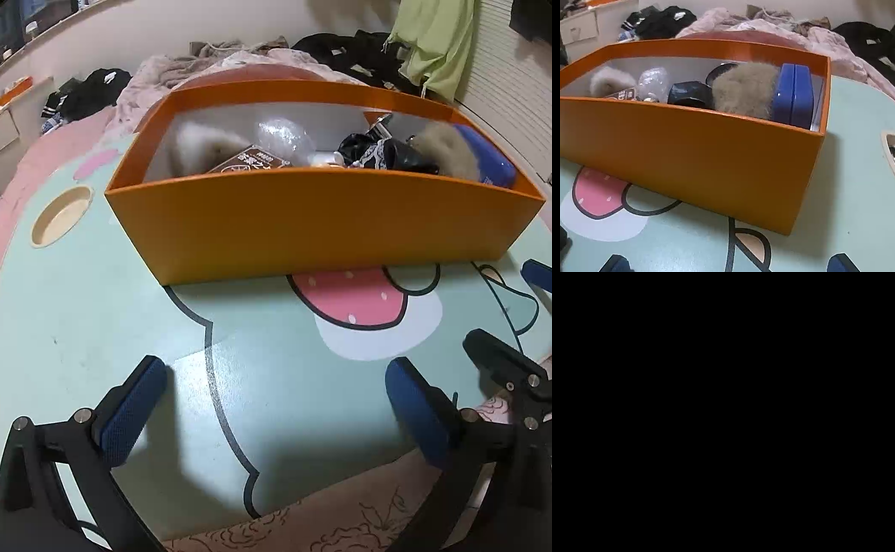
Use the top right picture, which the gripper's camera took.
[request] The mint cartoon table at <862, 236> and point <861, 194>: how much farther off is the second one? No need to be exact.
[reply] Around 3 centimetres deeper.
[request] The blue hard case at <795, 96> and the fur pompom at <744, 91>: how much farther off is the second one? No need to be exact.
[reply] Around 3 centimetres deeper.
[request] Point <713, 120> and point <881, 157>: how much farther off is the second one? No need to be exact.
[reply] Around 8 centimetres deeper.
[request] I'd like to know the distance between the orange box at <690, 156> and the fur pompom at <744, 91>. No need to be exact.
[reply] Roughly 6 centimetres in a straight line.
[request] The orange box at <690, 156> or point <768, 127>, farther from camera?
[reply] It's the orange box at <690, 156>.
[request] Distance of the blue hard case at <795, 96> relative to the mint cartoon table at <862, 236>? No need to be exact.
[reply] About 9 centimetres, straight-line.
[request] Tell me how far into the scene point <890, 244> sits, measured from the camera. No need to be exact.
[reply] Estimated at 11 centimetres.
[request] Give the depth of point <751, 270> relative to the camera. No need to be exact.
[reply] 10 centimetres or so.
